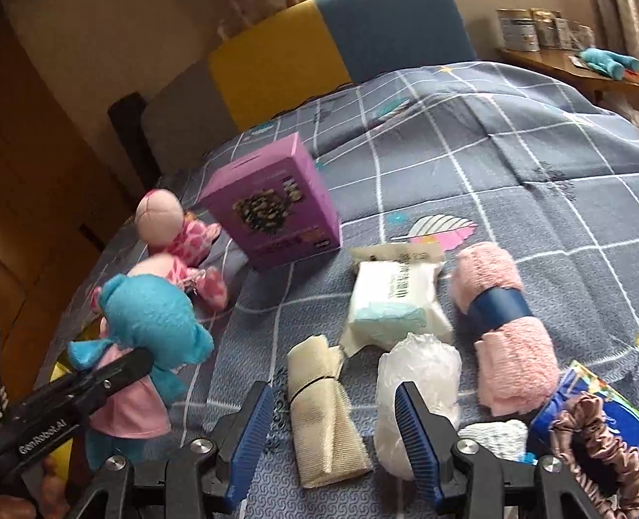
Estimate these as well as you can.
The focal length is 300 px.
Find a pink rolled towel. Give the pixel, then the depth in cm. <507, 328>, 15.0 cm
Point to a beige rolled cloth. <325, 416>
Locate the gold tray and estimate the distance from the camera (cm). I can't tell, because I don't see any gold tray.
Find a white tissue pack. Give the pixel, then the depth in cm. <389, 303>, 21.3 cm
